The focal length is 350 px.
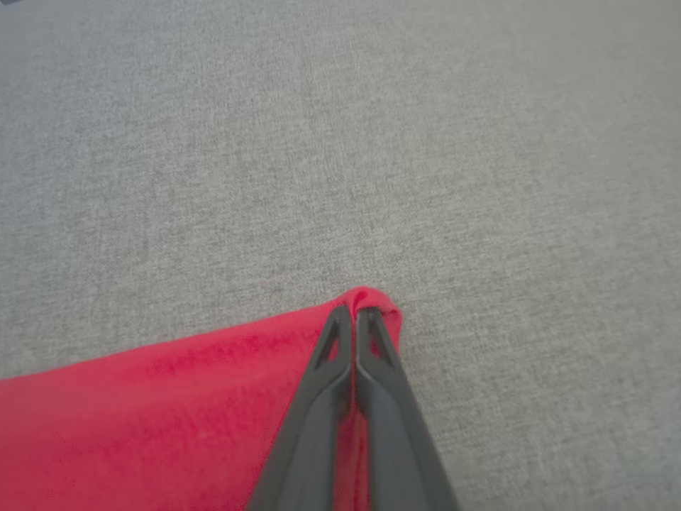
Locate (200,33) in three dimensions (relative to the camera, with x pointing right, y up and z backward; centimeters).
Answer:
(-6.6, 10.5, -17.3)

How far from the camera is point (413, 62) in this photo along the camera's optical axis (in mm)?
149

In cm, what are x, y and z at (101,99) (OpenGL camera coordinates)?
(-10.5, 6.9, -15.9)

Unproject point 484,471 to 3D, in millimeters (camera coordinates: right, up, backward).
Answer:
(38, -57, -86)

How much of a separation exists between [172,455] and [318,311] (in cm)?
5.6

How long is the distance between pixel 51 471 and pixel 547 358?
0.474 ft

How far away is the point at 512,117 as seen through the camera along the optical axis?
0.13m

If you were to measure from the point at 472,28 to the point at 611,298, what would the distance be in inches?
4.94

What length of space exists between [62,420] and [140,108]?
0.401 feet

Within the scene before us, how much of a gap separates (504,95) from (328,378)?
5.00 inches

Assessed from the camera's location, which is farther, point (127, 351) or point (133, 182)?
point (133, 182)

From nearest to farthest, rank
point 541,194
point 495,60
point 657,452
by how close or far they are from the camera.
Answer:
point 657,452
point 541,194
point 495,60

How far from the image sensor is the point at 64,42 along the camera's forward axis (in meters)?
0.19

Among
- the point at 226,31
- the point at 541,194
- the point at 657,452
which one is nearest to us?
the point at 657,452

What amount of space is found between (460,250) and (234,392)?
0.08m

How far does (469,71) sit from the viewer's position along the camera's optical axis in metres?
0.14

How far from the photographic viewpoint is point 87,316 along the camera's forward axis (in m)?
0.11

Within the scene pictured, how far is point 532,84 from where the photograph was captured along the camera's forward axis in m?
0.14

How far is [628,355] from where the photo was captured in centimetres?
9.5

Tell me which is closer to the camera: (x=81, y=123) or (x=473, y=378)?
(x=473, y=378)

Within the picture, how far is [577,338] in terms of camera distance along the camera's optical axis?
3.84 inches

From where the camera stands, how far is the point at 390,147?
13.1 centimetres

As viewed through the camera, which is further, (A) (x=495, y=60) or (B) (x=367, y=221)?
(A) (x=495, y=60)
